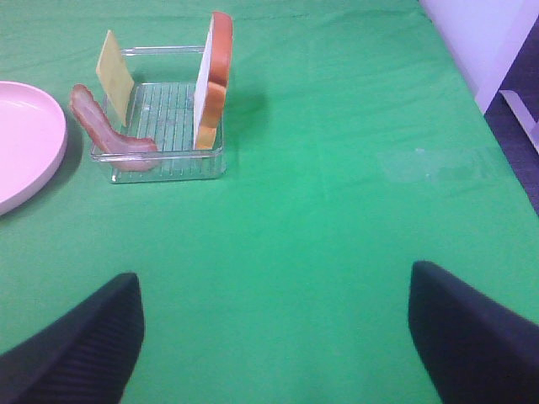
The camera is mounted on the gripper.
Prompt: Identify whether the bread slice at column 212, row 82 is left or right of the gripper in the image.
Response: left

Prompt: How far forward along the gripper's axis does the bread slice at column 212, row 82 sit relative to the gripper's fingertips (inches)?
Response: 12.2

